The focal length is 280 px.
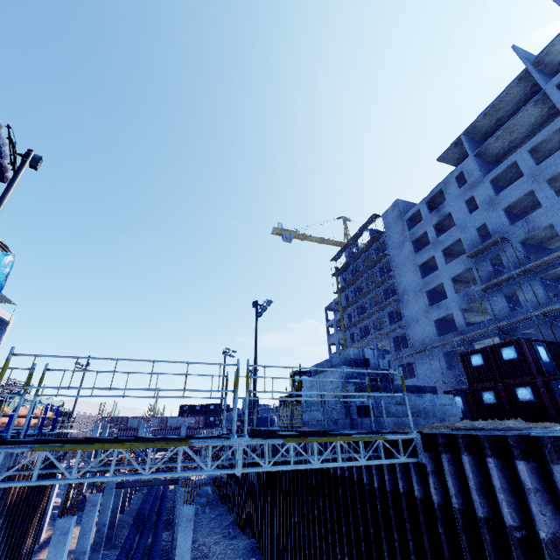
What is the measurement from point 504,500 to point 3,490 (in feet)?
58.7

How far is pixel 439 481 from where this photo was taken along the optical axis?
5.73m

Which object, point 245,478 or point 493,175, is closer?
point 245,478

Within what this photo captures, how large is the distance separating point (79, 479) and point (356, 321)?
159 ft

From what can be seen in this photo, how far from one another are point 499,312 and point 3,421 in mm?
37796

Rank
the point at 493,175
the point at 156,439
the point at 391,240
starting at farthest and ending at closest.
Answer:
the point at 391,240 > the point at 493,175 > the point at 156,439

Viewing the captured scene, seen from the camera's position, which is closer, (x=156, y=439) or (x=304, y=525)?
(x=156, y=439)

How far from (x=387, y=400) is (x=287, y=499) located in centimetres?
771

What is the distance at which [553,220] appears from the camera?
24.6 metres

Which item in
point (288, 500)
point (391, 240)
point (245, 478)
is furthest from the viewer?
point (391, 240)

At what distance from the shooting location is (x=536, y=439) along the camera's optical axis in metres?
4.33

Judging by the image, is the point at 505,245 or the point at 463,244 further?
the point at 463,244

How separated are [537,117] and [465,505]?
39.5 metres

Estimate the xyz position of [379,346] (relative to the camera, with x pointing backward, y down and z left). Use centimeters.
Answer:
(-4859, 1147, -1724)

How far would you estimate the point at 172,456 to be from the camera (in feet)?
126

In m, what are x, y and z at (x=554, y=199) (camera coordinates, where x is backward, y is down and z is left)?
(-24.72, -7.07, -24.22)

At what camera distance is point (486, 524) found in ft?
15.5

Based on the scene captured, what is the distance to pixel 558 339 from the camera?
23125mm

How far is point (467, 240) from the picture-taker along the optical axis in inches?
1270

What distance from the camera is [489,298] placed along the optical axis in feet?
95.1

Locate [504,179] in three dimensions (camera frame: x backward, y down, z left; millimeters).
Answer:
(-31297, -11198, -25086)

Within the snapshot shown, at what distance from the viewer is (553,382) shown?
54.9 ft

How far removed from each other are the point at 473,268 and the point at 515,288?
494 centimetres
